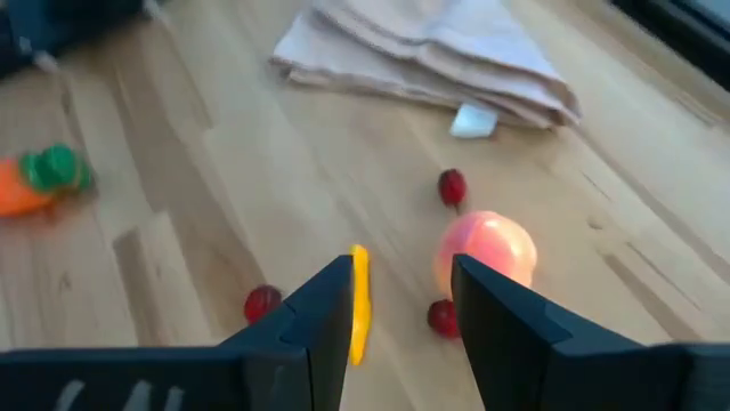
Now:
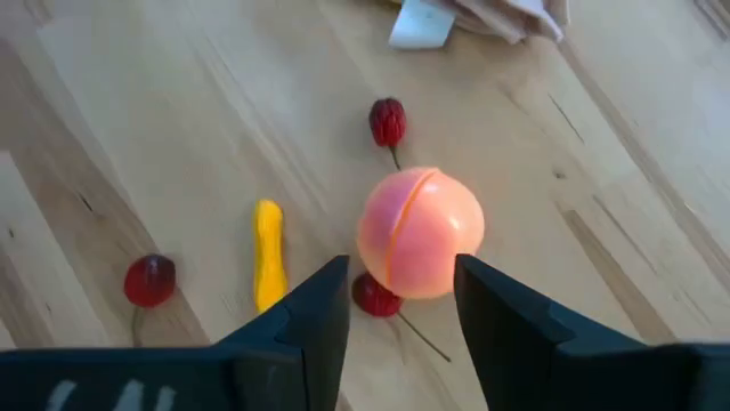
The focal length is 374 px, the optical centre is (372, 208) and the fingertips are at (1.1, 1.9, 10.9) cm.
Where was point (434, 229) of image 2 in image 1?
[495, 252]
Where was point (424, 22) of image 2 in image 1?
[476, 119]
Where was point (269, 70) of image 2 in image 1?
[361, 156]
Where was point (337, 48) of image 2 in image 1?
[412, 140]
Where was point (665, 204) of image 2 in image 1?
[694, 250]
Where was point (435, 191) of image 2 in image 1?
[494, 224]
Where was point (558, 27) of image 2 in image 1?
[574, 116]
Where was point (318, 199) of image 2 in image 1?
[398, 246]
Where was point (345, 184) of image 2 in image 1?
[418, 234]
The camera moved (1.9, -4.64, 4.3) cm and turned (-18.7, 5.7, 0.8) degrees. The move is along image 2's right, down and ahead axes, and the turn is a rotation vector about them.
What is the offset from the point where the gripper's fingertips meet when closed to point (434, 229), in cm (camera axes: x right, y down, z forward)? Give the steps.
In image 1: (495, 252)
Lens distortion: small
Corrected for the turn = (495, 252) rotated by (18.7, -5.7, -0.8) degrees = (456, 127)
Parallax in y = 127 - 229 = -102 px
Pixels from centre = 127 - 208 = -81 px
Depth = (focal length * move down - pixels from centre * move ahead) / parallax = (374 * (-4.64) - (-81) * 4.3) / (-102) = (-1735.36 - (-348.3)) / (-102) = -1387.06 / (-102) = 13.6 cm
Right of the camera = (x - centre x) * depth / focal length = (434 - 372) * 13.6 / 374 = 2.3 cm
Down from the camera = (y - centre y) * depth / focal length = (229 - 208) * 13.6 / 374 = 0.8 cm
Offset = (right, down, depth) - fingertips = (2.3, 0.8, 13.6) - (1.1, 1.9, 10.9) = (1.2, -1.1, 2.7) cm
Would closing now pinch that exact spot? no
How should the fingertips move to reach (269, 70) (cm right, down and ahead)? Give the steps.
In image 1: (361, 156)
Lens distortion: small
Corrected for the turn = (361, 156) rotated by (18.7, -5.7, -0.8) degrees = (318, 20)
Parallax in y = 20 - 70 = -50 px
Pixels from centre = 20 - 208 = -188 px
Depth = (focal length * move down - pixels from centre * move ahead) / parallax = (374 * (-4.64) - (-188) * 4.3) / (-50) = (-1735.36 - (-808.4)) / (-50) = -926.96 / (-50) = 18.5 cm
Right of the camera = (x - centre x) * depth / focal length = (269 - 372) * 18.5 / 374 = -5.1 cm
Down from the camera = (y - centre y) * depth / focal length = (70 - 208) * 18.5 / 374 = -6.8 cm
Offset = (right, down, depth) - fingertips = (-5.1, -6.8, 18.5) - (1.1, 1.9, 10.9) = (-6.2, -8.7, 7.6) cm
Would closing now pinch that exact spot? no
